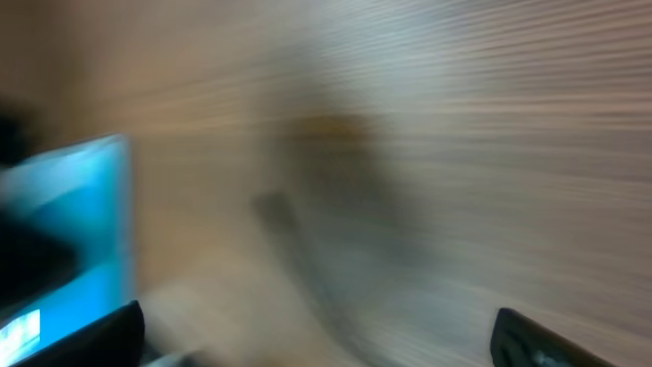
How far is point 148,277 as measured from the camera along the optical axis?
1.984 ft

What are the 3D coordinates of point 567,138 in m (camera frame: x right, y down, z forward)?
(0.096, -0.018, 0.148)

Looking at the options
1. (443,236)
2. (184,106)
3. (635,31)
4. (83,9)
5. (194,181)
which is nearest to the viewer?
(635,31)

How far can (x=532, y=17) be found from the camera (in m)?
0.146

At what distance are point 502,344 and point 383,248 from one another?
0.141m

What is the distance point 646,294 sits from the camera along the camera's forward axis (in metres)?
0.143

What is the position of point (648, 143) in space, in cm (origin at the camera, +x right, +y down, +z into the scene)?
(11.4, -1.4, 13.2)

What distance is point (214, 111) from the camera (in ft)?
1.069

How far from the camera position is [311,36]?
0.227 meters

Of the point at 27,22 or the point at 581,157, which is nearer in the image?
the point at 581,157

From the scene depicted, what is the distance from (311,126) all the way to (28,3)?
0.791m

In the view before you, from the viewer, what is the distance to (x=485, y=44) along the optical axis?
160mm

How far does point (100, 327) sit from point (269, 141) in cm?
21.5

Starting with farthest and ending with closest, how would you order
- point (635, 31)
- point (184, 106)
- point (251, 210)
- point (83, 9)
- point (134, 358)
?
point (83, 9) → point (184, 106) → point (251, 210) → point (635, 31) → point (134, 358)

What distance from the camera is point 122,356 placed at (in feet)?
0.272

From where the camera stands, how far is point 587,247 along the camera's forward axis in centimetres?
15.3

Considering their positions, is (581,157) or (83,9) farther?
(83,9)

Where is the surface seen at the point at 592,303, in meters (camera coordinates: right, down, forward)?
(0.113, 0.051, 0.156)

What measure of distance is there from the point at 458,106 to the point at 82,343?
0.167m

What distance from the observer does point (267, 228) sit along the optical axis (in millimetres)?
314

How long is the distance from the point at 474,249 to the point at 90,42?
0.571 m

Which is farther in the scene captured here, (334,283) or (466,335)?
(334,283)

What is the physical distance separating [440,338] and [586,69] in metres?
0.157
